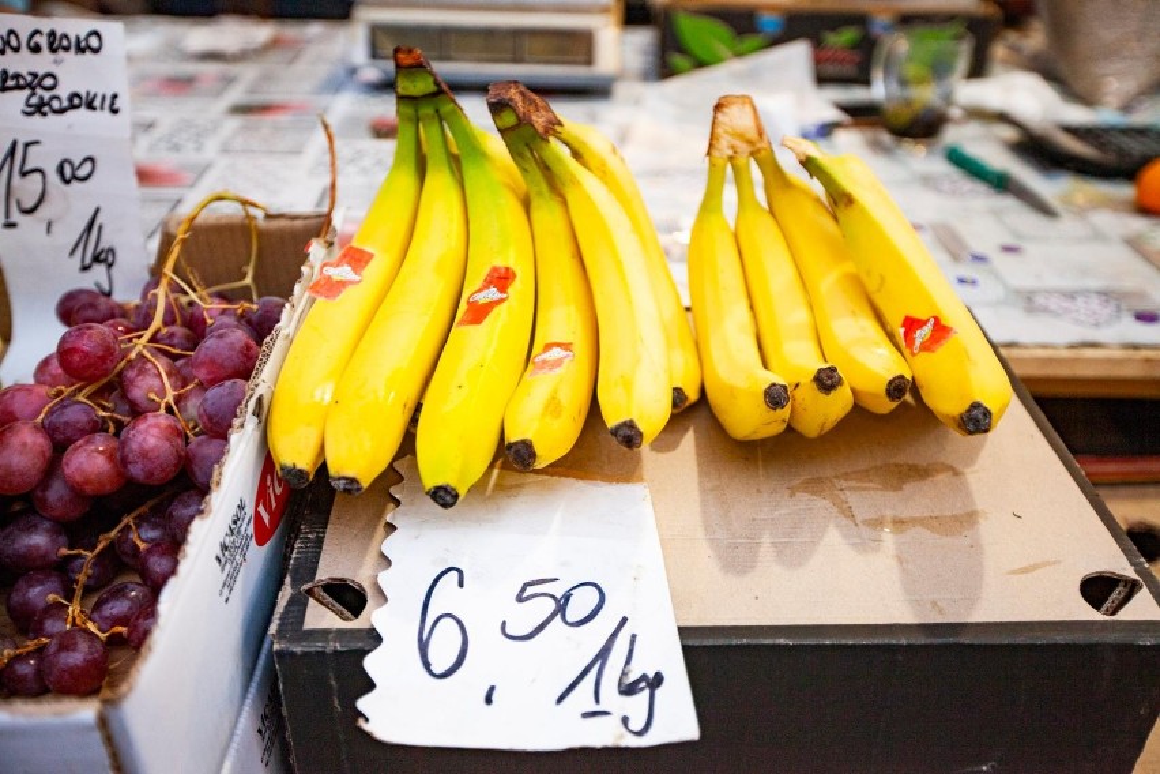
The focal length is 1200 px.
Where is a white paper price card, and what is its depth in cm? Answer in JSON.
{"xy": [527, 622], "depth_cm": 41.6}
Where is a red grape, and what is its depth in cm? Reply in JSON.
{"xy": [153, 449], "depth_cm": 42.8}
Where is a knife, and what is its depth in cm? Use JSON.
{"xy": [1000, 180], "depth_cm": 84.5}
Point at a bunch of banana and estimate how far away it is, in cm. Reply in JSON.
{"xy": [343, 310], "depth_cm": 47.2}
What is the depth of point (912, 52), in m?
0.906
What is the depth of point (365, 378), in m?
0.437
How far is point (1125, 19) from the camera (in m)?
1.007
